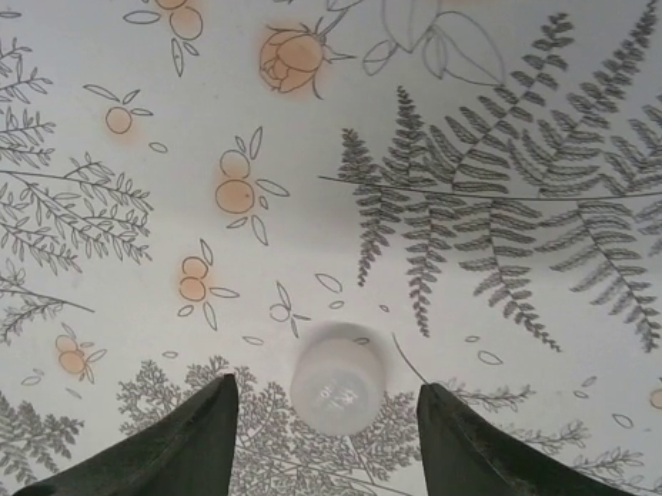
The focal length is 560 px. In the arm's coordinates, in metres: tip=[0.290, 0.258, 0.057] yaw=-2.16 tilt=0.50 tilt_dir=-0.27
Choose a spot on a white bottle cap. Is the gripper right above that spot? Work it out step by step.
White bottle cap: at (340, 388)
Where the gripper would land: (352, 324)
Offset right in the picture ≈ -0.002 m
Offset up in the picture ≈ -0.019 m
Picture right, in the arm's axes = (cos(yaw), sin(yaw)) = (cos(-2.16), sin(-2.16)) = (-0.556, -0.831)
Picture up, in the arm's axes = (-sin(yaw), cos(yaw)) = (0.831, -0.556)
Move = offset right · picture right + offset up · picture up = -0.002 · (-0.556, -0.831) + (-0.019) · (0.831, -0.556) = (-0.015, 0.012) m
Goal = tip + move = (0.290, 0.258) + (-0.015, 0.012) = (0.275, 0.270) m
Length of the move = √((-0.015)² + 0.012²) = 0.019 m
Lined up (within 0.02 m)? 0.019 < 0.02, so yes
